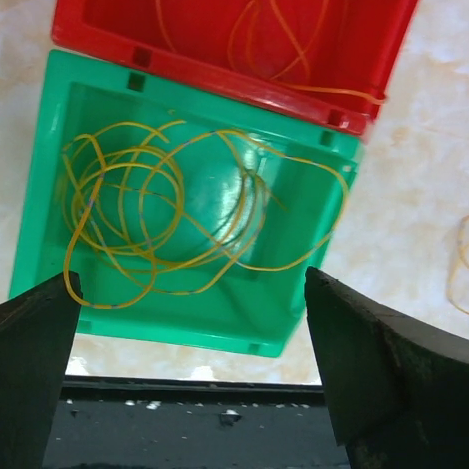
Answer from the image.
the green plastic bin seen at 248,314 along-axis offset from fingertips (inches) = 1.1
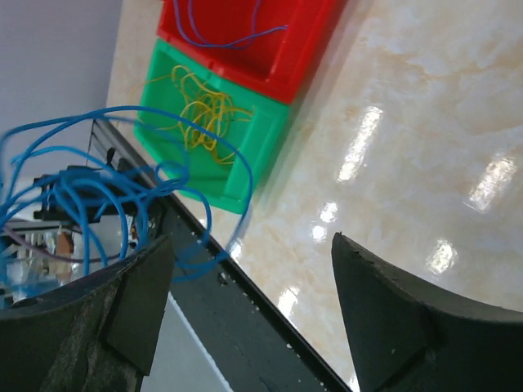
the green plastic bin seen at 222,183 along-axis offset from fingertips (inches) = 6.2
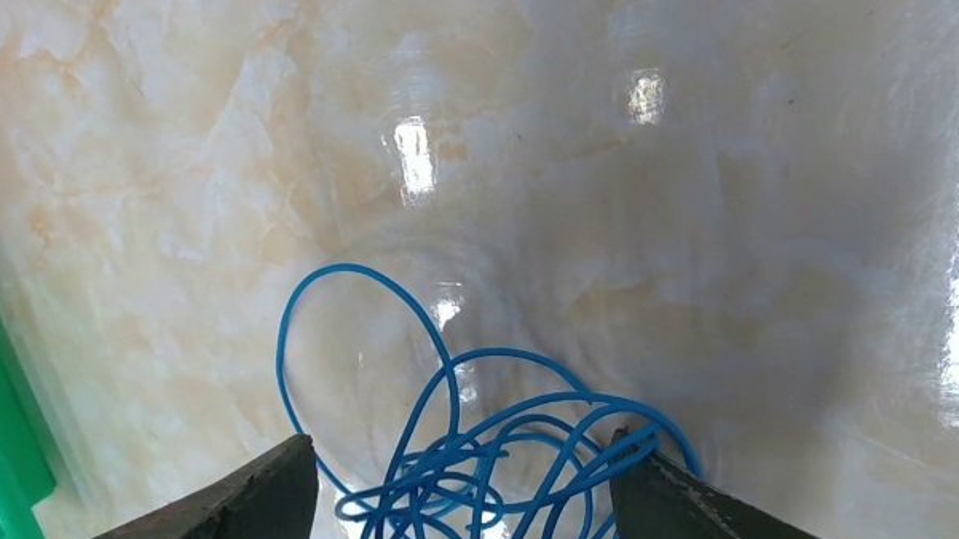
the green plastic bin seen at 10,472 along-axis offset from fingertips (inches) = 1.9
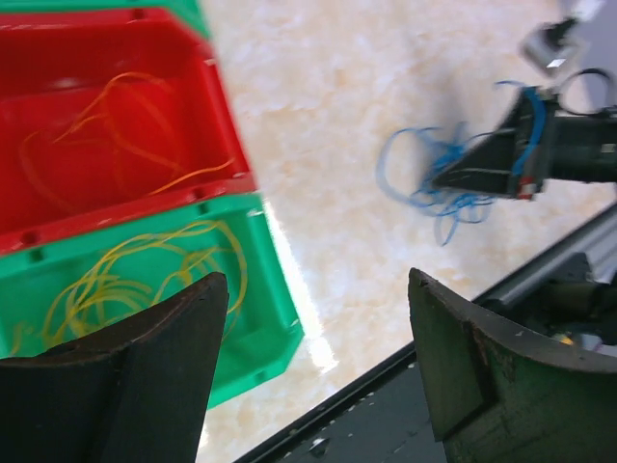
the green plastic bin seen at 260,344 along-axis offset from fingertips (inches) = 1.3
